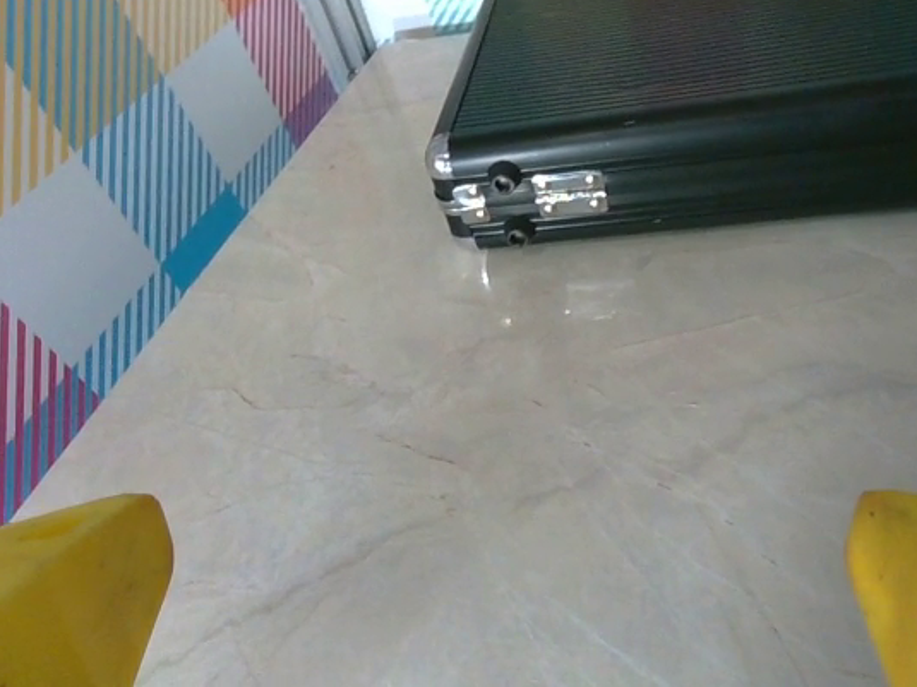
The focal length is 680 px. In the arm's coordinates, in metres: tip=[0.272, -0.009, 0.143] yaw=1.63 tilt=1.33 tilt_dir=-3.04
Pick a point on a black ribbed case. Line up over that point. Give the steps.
Black ribbed case: pixel (863, 62)
Going straight down, the gripper lands: below the image
Error right in the image ≈ 0.142 m
Error up in the image ≈ 0.217 m
Image right, in the arm's axes = (cos(yaw), sin(yaw)) = (cos(1.63), sin(1.63)) = (-0.059, 0.998)
Image up, in the arm's axes = (-sin(yaw), cos(yaw)) = (-0.998, -0.059)
Move = error right · image right + error up · image up = 0.142 · (-0.059, 0.998) + 0.217 · (-0.998, -0.059) = (-0.225, 0.129) m
Target = tip + move = (0.272, -0.009) + (-0.225, 0.129) = (0.047, 0.120) m
Distance to move = √((-0.225)² + 0.129²) = 0.259 m
Lined up before the move (within 0.02 m)? 0.259 ≥ 0.02, so no
